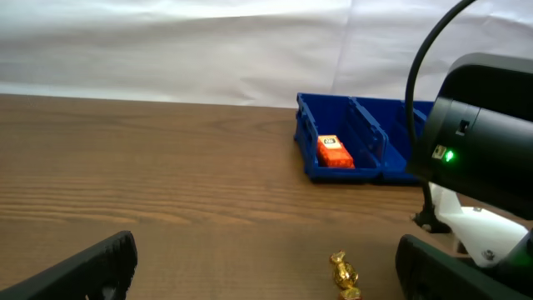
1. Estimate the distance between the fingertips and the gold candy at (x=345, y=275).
206 mm
